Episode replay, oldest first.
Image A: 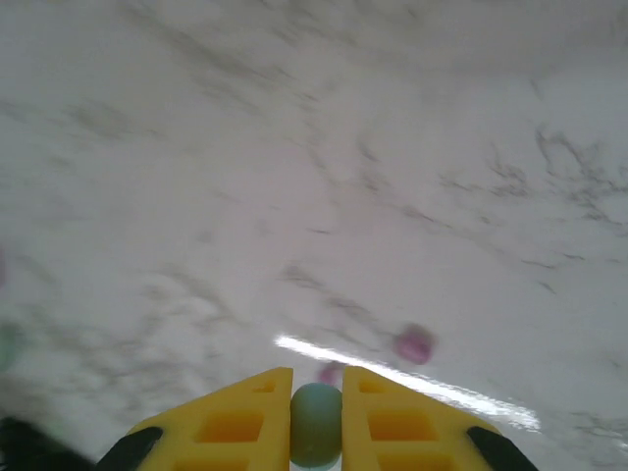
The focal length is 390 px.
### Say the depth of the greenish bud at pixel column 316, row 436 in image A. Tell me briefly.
That's 81 mm.

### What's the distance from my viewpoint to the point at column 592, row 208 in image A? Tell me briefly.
204 mm.

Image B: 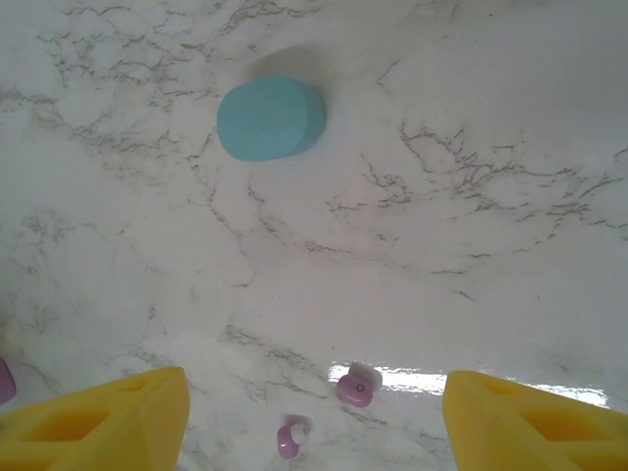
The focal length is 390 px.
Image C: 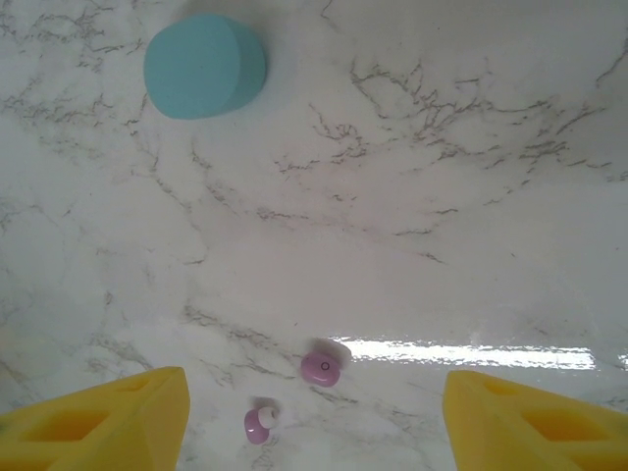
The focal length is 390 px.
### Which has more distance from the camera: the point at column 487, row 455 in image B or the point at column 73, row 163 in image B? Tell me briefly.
The point at column 73, row 163 in image B is further away.

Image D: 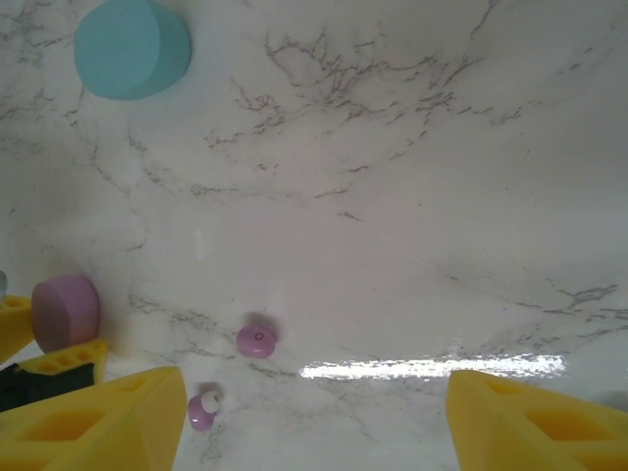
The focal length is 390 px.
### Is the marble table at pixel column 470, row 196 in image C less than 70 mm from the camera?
no

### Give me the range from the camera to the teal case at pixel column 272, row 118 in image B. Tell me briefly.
Roughly 196 mm from the viewpoint.

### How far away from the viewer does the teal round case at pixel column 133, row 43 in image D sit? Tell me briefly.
About 175 mm from the camera.

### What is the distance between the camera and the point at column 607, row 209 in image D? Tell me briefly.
It's roughly 135 mm from the lens.

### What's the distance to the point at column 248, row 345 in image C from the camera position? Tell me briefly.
236 mm from the camera.

